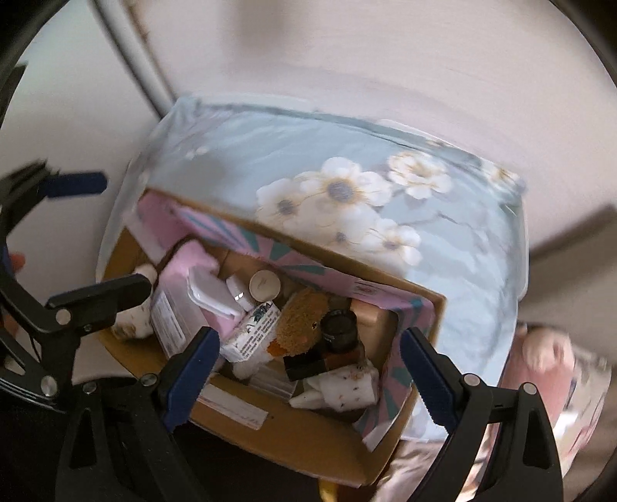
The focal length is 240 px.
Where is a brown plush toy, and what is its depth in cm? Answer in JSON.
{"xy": [303, 324], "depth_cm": 18.8}
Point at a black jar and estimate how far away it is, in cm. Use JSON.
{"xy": [339, 328], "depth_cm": 18.9}
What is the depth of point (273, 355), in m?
0.20
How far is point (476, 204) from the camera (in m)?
0.26
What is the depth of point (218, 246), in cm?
24.5
